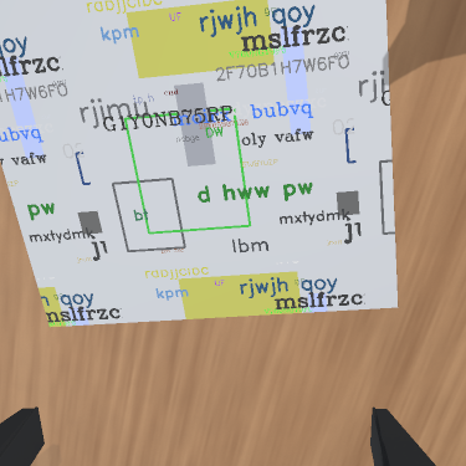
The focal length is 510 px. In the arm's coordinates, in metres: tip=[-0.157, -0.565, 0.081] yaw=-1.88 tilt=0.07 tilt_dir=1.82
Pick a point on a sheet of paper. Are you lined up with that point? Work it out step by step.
Sheet of paper: pixel (185, 105)
Going straight down, the gripper lands at: (271, 213)
Offset right in the picture ≈ -0.043 m
Offset up in the picture ≈ 0.059 m
Picture right, in the arm's axes = (cos(yaw), sin(yaw)) = (cos(-1.88), sin(-1.88)) = (-0.304, -0.953)
Picture up, in the arm's axes = (-sin(yaw), cos(yaw)) = (0.953, -0.304)
Move = offset right × picture right + offset up × picture up = -0.043 × (-0.304, -0.953) + 0.059 × (0.953, -0.304) = (0.069, 0.023) m
Goal = tip + move = (-0.157, -0.565) + (0.069, 0.023) = (-0.088, -0.542) m
Distance to move = √(0.069² + 0.023²) = 0.073 m
Lined up (within 0.02 m)? 0.073 ≥ 0.02, so no
